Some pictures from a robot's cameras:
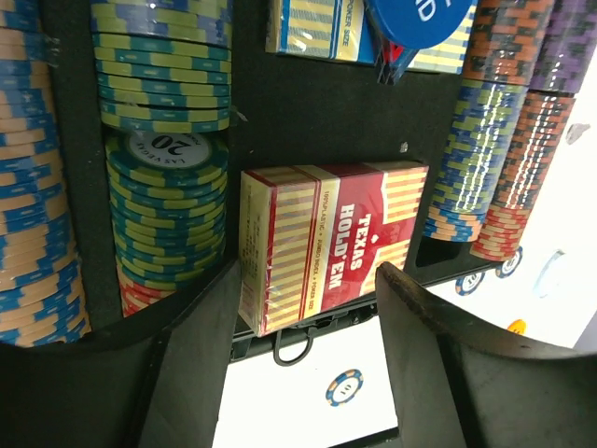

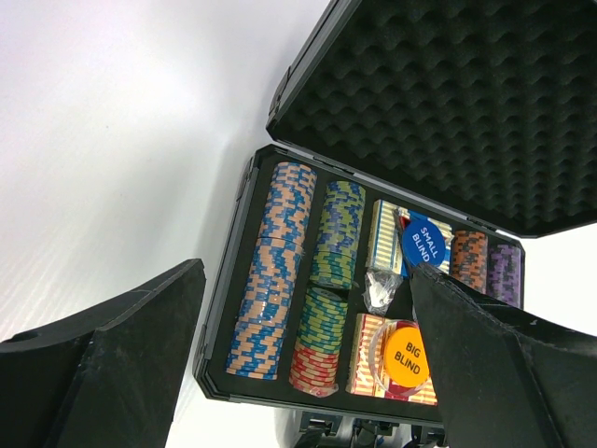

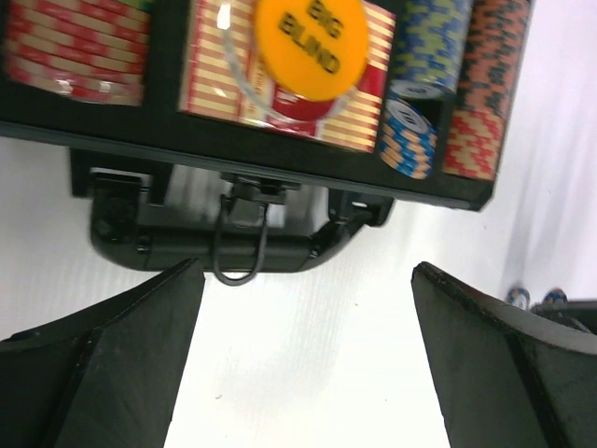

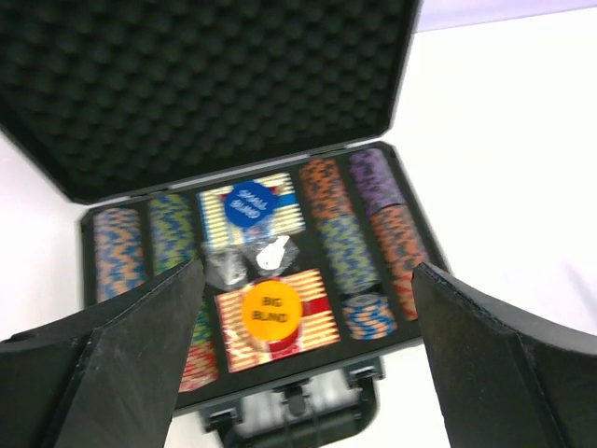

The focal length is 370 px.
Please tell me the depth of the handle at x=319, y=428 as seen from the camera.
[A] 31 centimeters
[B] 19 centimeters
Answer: A
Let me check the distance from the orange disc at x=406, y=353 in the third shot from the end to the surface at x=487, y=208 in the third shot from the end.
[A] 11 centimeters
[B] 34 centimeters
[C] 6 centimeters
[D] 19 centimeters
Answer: D
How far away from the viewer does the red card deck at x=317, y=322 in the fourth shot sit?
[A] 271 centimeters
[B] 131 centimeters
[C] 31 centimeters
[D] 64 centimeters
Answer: C
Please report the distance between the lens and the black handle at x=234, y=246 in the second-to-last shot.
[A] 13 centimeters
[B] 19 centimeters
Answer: B
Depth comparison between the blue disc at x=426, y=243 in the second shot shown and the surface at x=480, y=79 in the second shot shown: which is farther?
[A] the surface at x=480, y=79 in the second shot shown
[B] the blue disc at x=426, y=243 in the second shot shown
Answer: B
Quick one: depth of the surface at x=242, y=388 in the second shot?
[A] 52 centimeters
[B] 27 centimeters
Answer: B
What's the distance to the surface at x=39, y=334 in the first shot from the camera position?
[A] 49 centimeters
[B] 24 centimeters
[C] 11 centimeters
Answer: C
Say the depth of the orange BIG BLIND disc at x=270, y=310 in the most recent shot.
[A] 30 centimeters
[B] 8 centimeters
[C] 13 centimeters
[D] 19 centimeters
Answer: A
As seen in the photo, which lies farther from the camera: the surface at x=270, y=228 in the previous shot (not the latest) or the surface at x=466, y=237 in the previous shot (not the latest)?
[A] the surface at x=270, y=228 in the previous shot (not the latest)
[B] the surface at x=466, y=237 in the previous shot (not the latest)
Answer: B
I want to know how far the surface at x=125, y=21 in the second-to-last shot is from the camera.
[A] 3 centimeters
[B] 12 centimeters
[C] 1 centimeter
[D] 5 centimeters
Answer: B
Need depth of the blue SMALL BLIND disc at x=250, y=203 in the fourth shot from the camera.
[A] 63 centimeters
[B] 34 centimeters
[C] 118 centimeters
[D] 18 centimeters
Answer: B
